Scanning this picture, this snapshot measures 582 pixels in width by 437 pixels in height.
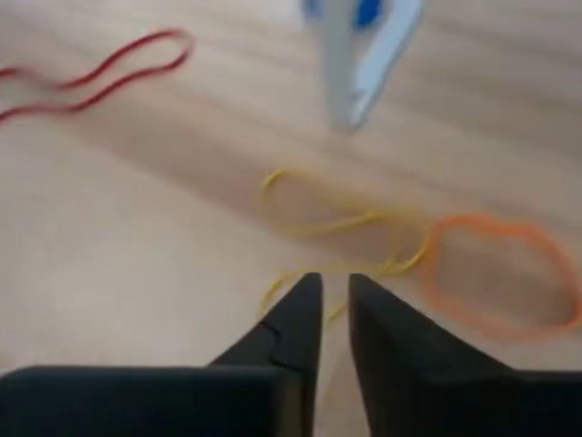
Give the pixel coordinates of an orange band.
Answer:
(501, 273)

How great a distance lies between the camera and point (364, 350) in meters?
0.086

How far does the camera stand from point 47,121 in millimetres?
234

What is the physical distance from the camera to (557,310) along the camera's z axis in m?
0.150

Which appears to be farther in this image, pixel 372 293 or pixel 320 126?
pixel 320 126

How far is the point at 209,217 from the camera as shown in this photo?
0.631 feet

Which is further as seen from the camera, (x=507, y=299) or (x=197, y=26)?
(x=197, y=26)

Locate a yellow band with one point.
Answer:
(325, 219)

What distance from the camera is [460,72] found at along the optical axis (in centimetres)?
20.1

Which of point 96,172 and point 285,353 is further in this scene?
point 96,172

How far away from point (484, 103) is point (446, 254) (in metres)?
0.082

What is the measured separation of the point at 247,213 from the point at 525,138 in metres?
0.136

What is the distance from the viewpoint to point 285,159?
19.8 centimetres

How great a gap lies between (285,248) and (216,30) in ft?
0.487

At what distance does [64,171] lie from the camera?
218 mm

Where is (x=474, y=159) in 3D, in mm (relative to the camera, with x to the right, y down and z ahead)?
(86, -28, 181)

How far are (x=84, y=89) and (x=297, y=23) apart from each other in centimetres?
13.5

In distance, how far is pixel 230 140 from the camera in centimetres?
20.8

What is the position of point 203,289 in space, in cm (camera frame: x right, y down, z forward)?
(-4.0, 3.2, 17.9)
